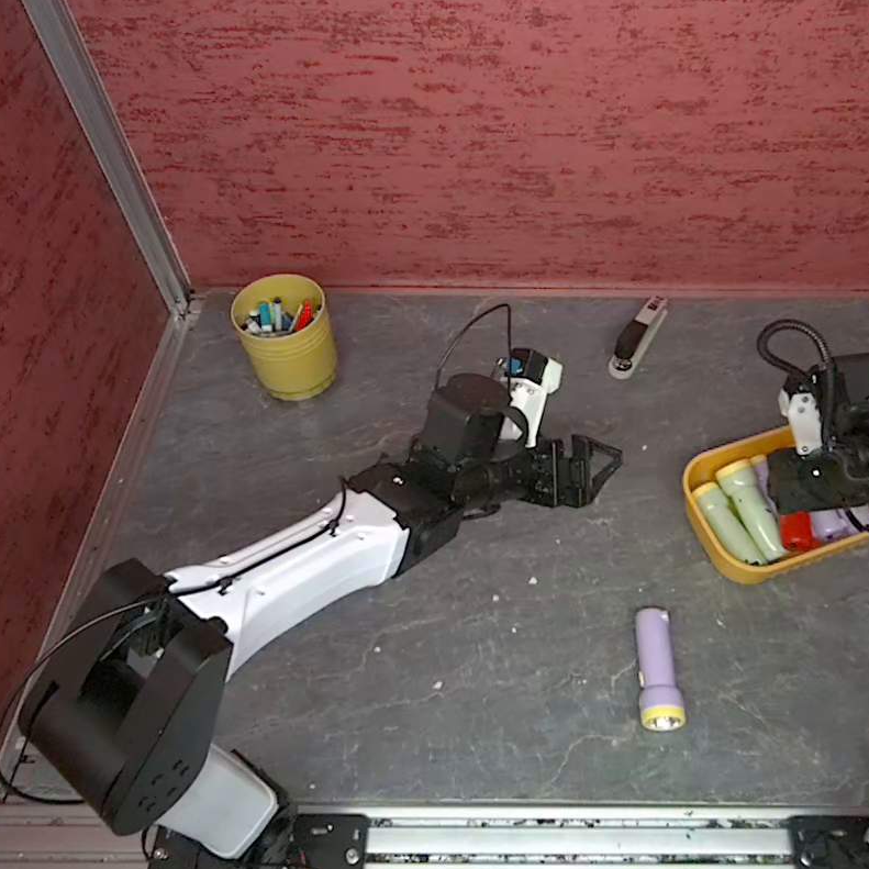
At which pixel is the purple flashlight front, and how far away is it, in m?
(660, 706), 0.815 m
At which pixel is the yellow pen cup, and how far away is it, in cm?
(286, 319), 106.7 cm
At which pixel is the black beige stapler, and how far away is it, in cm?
(631, 346), 112.0 cm
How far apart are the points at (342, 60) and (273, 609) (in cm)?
70.0
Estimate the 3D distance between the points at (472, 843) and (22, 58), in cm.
96.4
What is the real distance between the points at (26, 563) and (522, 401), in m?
0.609
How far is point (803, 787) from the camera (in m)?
0.802
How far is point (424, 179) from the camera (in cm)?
109.6
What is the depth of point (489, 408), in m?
0.656
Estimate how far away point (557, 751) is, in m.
0.821
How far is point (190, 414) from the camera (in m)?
1.090
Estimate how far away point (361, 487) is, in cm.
62.8
